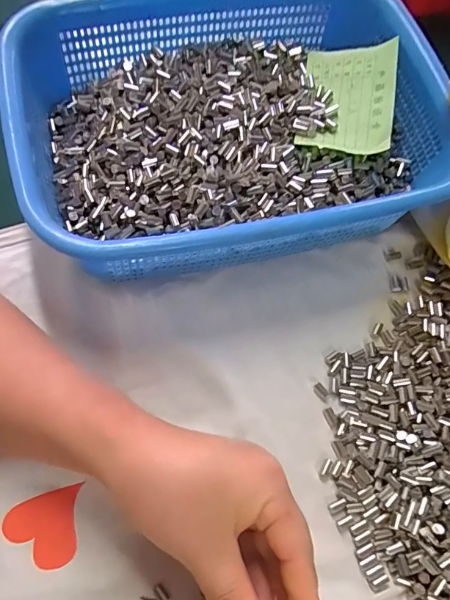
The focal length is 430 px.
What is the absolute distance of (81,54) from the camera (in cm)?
33.2

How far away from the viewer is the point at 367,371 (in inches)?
11.47

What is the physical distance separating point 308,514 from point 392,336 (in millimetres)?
136

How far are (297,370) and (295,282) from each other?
0.066m

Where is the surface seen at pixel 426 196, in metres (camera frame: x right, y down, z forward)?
(0.121, -0.061, 0.277)

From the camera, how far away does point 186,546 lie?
0.585ft

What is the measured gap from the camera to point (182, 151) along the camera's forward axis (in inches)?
11.95

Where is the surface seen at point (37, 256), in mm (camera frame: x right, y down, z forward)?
(-133, -30, 297)

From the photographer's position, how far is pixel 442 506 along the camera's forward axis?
0.249 meters

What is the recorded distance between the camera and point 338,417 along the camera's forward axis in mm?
277

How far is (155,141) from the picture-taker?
0.992 feet

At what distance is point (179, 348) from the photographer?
0.912ft

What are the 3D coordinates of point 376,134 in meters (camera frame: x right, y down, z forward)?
(0.104, -0.112, 0.319)

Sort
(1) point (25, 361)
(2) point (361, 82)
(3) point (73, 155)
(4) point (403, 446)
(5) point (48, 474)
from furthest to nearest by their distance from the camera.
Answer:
(2) point (361, 82)
(3) point (73, 155)
(4) point (403, 446)
(5) point (48, 474)
(1) point (25, 361)

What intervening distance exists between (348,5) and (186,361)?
0.941ft

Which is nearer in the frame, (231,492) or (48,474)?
(231,492)

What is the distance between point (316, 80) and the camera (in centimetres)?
34.8

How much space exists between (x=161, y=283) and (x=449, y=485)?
22.2 centimetres

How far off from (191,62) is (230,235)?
0.571 feet

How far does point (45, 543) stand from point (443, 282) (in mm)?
318

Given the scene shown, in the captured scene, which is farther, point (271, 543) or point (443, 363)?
point (443, 363)

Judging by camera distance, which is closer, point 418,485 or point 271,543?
point 271,543

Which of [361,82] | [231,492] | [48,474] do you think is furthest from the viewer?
[361,82]
